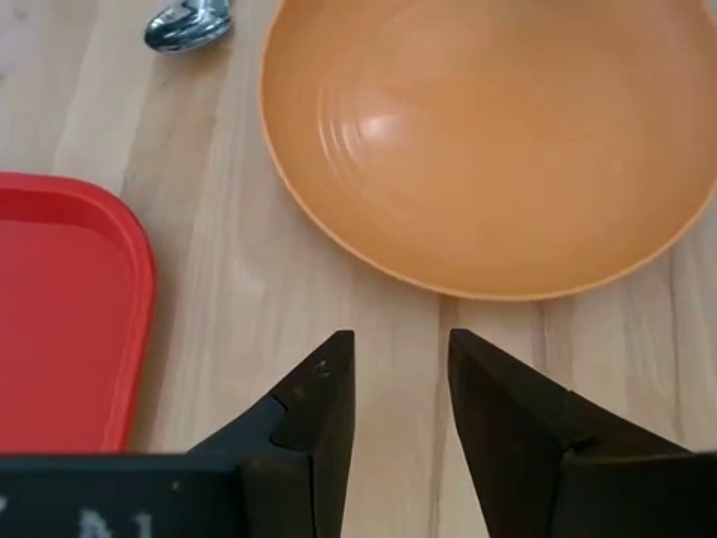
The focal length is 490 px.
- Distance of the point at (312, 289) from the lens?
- 266 mm
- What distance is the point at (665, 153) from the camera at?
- 275 mm
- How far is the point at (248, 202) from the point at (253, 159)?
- 28 mm
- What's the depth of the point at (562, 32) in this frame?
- 302 mm
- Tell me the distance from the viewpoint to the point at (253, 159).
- 288 mm
